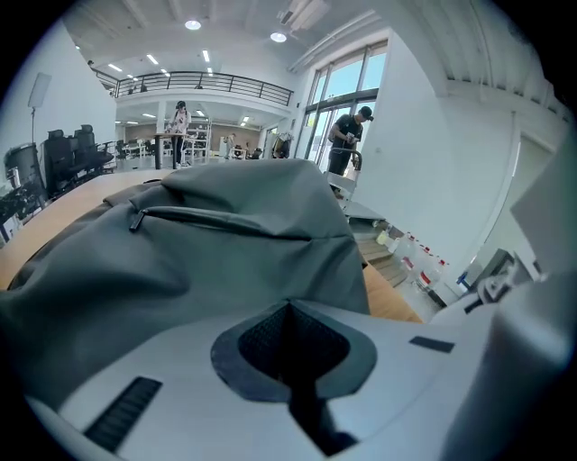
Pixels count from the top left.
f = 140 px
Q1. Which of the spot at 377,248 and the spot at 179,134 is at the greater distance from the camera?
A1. the spot at 179,134

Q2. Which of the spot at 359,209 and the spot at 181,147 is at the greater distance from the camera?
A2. the spot at 181,147

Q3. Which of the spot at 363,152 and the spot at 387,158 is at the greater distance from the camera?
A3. the spot at 363,152

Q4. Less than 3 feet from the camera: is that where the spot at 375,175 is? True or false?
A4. false

